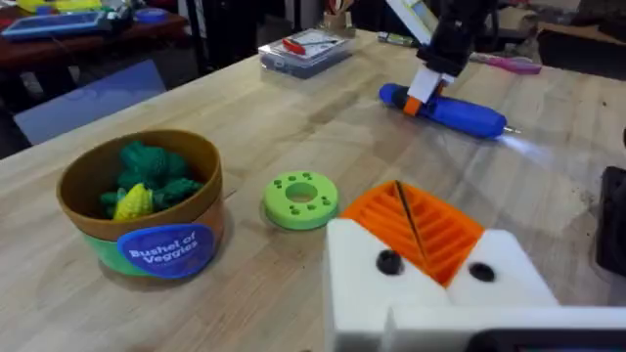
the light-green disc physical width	8.5 cm
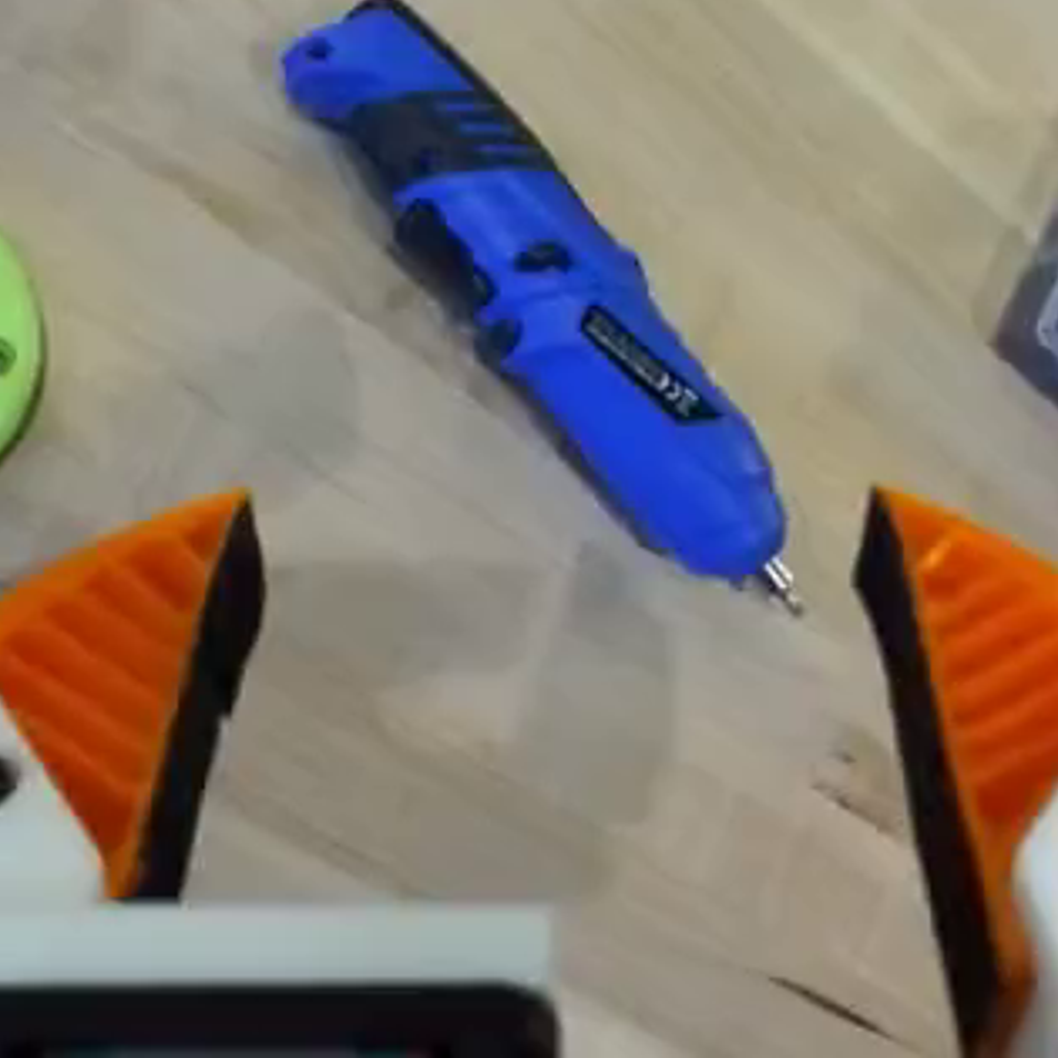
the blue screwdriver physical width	5.2 cm
